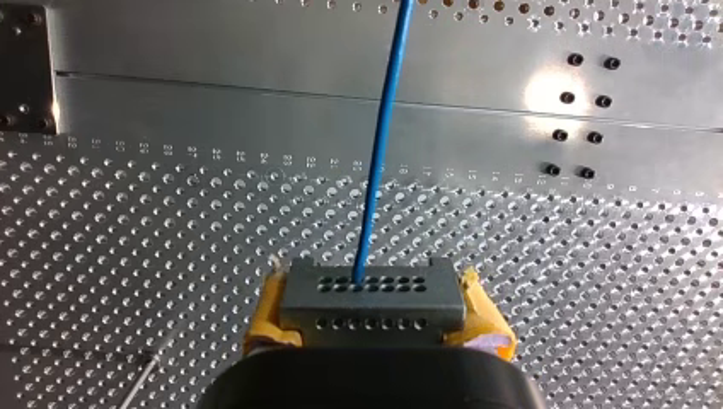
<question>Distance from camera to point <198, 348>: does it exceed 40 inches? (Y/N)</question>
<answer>N.</answer>
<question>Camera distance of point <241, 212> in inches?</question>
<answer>That's 17.7 inches.</answer>
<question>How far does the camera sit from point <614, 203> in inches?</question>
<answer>It's about 17.8 inches away.</answer>
